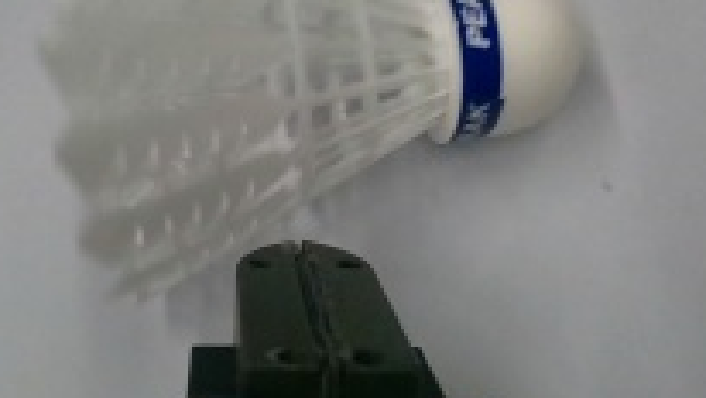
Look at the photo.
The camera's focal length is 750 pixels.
the surface at <598, 228> depth estimate (m): 0.130
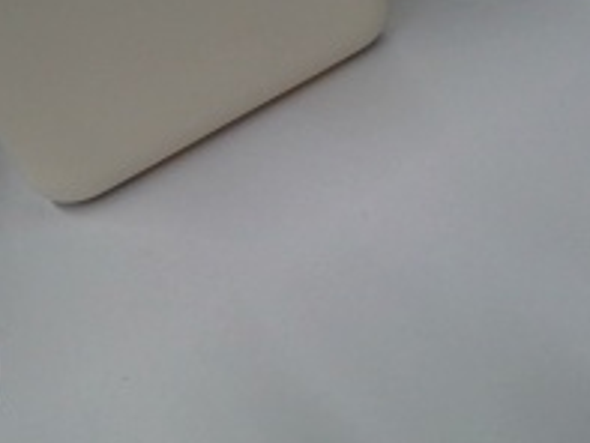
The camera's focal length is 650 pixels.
the surface at <492, 193> depth estimate (m): 0.289
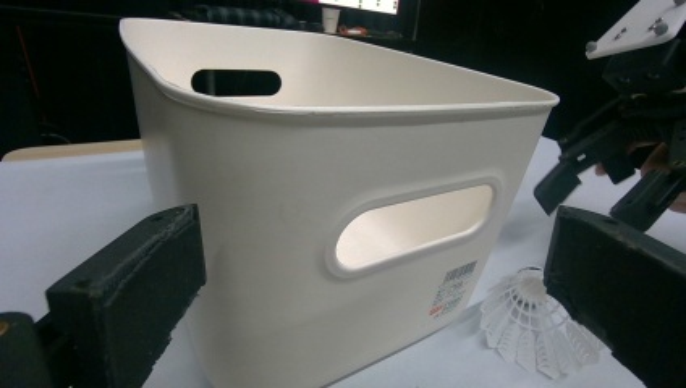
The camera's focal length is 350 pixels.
the surface at <361, 277> depth estimate (m): 0.151
